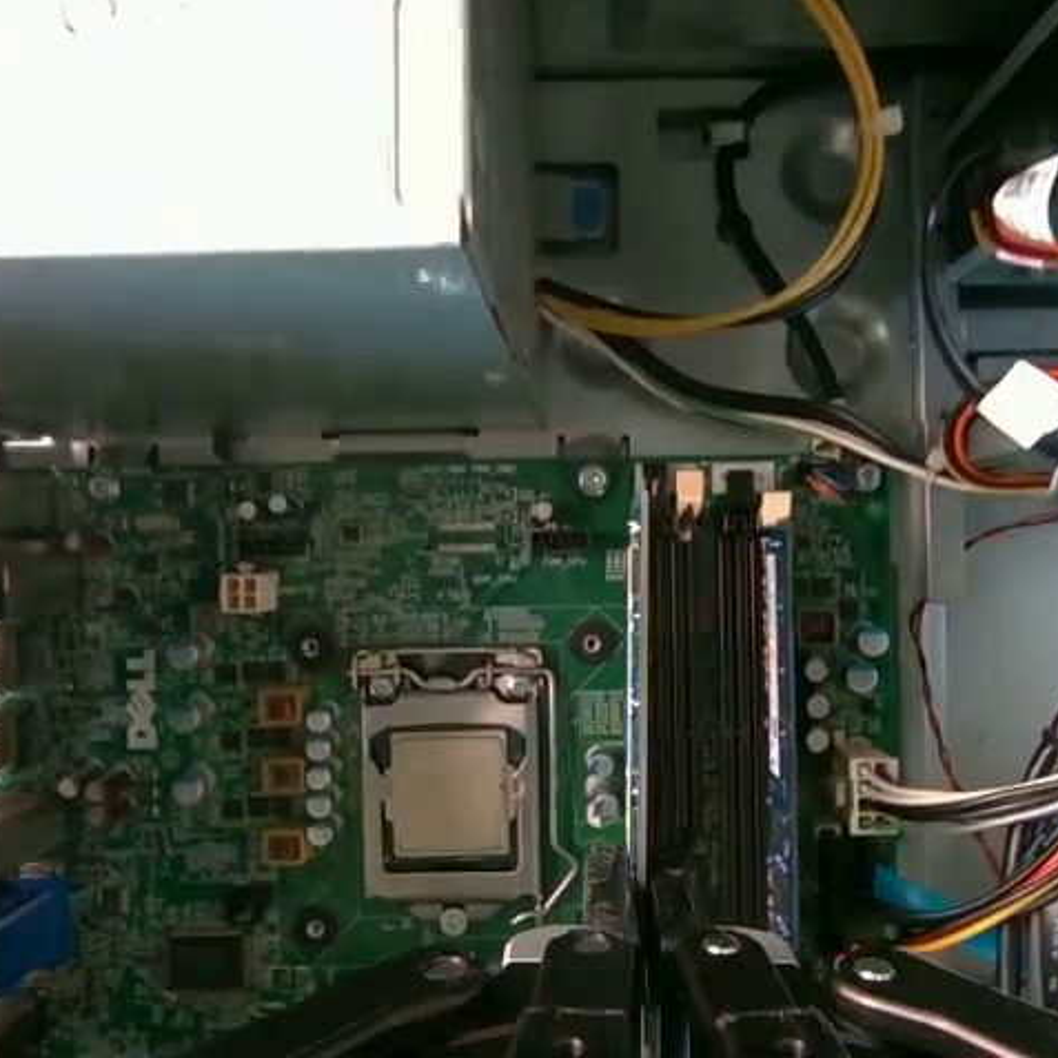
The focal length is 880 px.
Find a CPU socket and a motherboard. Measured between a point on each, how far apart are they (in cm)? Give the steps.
CPU socket: at (451, 768), depth ~ 22.8 cm
Motherboard: at (318, 715), depth ~ 22.7 cm
Offset in the image plane ~ 3.7 cm
Depth offset = 22.8 - 22.7 = 0.1 cm
Straight-line distance = sqrt(offset in the image plane**2 + depth offset**2) = sqrt(3.7**2 + 0.1**2) = 3.7 cm
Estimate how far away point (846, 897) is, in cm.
21.7
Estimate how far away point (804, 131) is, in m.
0.25
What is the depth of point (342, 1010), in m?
0.09
